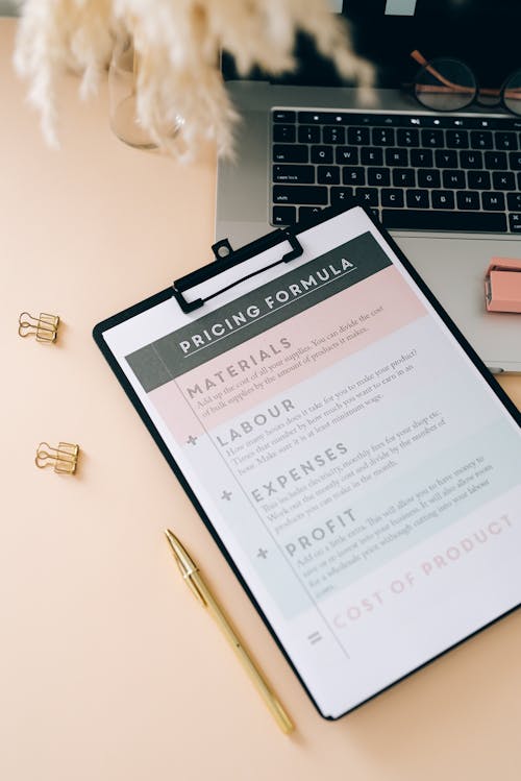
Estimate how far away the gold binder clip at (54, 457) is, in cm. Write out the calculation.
Edge pixels: (34, 458), (79, 458)
Physical span across the view: about 4.1 cm
Apparent span = 79 - 34 = 45 px
Focal length: about 740 px
Depth = focal length * physical span / apparent span = 740 * 4.1 / 45 = 67.4 cm
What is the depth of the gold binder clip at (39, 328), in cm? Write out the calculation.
Edge pixels: (17, 327), (60, 327)
Physical span across the view: about 4.1 cm
Apparent span = 60 - 17 = 43 px
Depth = focal length * physical span / apparent span = 740 * 4.1 / 43 = 70.6 cm
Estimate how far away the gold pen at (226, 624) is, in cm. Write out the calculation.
Edge pixels: (164, 531), (291, 734)
Physical span across the view: about 20.5 cm
Apparent span = sqrt((291 - 164)^2 + (734 - 531)^2) = 239 px
Depth = focal length * physical span / apparent span = 740 * 20.5 / 239 = 63.5 cm
